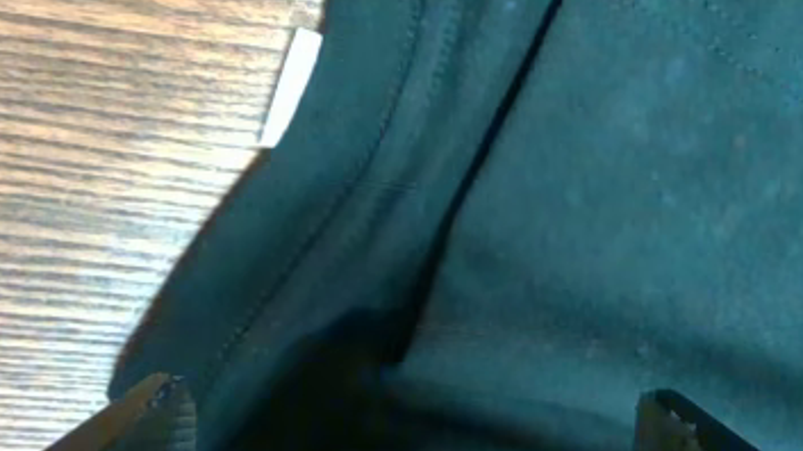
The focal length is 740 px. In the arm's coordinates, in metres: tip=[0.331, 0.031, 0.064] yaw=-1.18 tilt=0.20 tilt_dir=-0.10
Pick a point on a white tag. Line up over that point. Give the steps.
White tag: pixel (303, 53)
Spot straight below the gripper: (384, 214)
Error right in the image ~ -0.017 m
Error up in the image ~ 0.036 m
Image right, in the arm's axes = (cos(yaw), sin(yaw)) = (cos(-1.18), sin(-1.18)) = (0.381, -0.925)
Image up, in the arm's axes = (-sin(yaw), cos(yaw)) = (0.925, 0.381)
Move = error right * image right + error up * image up = -0.017 * (0.381, -0.925) + 0.036 * (0.925, 0.381) = (0.027, 0.029) m
Goal = tip + move = (0.331, 0.031) + (0.027, 0.029) = (0.358, 0.060) m
Distance to move = sqrt(0.027**2 + 0.029**2) = 0.040 m
Already lined up (within 0.02 m)? 0.040 >= 0.02, so no
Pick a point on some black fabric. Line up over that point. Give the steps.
Black fabric: pixel (713, 151)
Spot straight below the gripper: (384, 214)
Error right in the image ~ 0.076 m
Error up in the image ~ 0.013 m
Image right, in the arm's axes = (cos(yaw), sin(yaw)) = (cos(-1.18), sin(-1.18)) = (0.381, -0.925)
Image up, in the arm's axes = (-sin(yaw), cos(yaw)) = (0.925, 0.381)
Move = error right * image right + error up * image up = 0.076 * (0.381, -0.925) + 0.013 * (0.925, 0.381) = (0.041, -0.065) m
Goal = tip + move = (0.331, 0.031) + (0.041, -0.065) = (0.372, -0.034) m
Distance to move = sqrt(0.041**2 + (-0.065)**2) = 0.077 m
Already lined up (within 0.02 m)? 0.077 >= 0.02, so no
